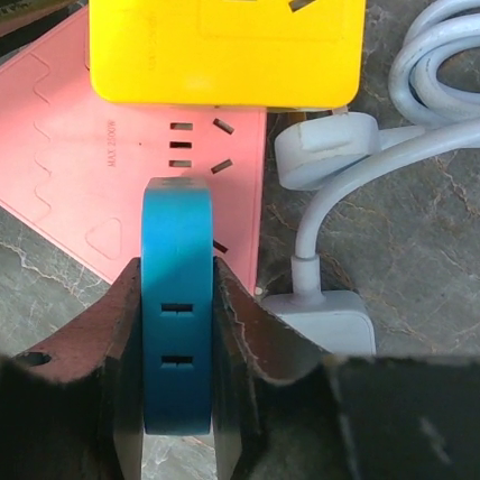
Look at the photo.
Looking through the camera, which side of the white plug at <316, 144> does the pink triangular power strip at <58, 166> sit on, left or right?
left
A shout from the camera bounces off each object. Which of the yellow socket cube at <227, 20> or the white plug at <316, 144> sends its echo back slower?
the white plug
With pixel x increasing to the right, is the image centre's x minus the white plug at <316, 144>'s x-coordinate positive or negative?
negative
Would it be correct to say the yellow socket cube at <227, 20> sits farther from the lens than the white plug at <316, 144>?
no
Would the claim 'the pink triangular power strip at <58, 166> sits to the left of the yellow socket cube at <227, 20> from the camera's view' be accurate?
yes
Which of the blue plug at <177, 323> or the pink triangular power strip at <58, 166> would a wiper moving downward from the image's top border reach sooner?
the pink triangular power strip
